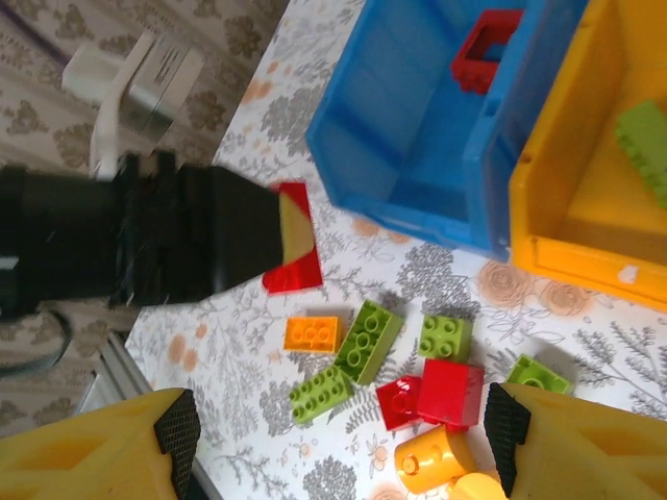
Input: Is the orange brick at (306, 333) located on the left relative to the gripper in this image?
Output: yep
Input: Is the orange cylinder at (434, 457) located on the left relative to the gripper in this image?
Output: nope
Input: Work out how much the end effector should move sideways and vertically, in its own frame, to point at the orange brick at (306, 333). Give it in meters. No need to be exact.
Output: left by 0.03 m / down by 0.16 m
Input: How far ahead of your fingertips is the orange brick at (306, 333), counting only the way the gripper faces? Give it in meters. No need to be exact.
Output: about 0.24 m
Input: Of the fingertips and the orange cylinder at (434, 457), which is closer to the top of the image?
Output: the fingertips
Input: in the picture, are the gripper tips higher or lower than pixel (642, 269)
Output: lower
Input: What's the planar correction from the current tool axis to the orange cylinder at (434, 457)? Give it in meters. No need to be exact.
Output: right by 0.06 m / down by 0.16 m
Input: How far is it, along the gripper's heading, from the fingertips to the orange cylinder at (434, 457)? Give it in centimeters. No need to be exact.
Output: about 11 cm
